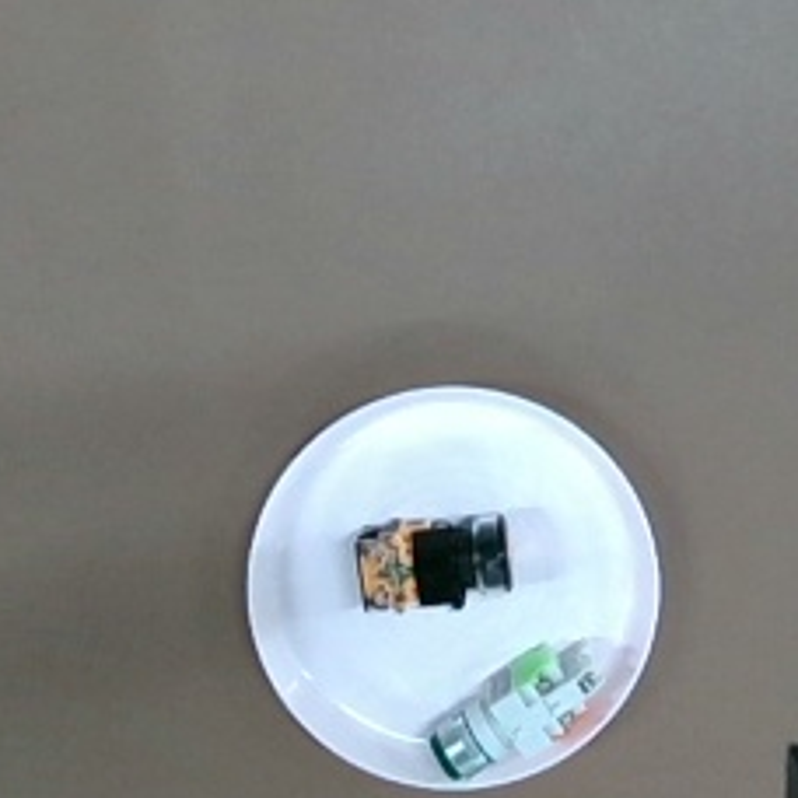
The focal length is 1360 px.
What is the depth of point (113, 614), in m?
0.625
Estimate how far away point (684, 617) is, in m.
0.623
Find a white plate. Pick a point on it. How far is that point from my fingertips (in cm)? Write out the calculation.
Where the fingertips would meet: at (387, 775), depth: about 16.4 cm
White plate: at (365, 677), depth: about 62.2 cm
Forward = object depth - fingertip depth = 62.2 - 16.4 = 45.8 cm
Right of the fingertips: about -4.0 cm
Down from the fingertips: about 12.2 cm
Straight-line distance = sqrt(forward^2 + right^2 + down^2) = sqrt(45.8^2 + (-4.0)^2 + 12.2^2) = 47.6 cm
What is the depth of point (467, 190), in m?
0.610
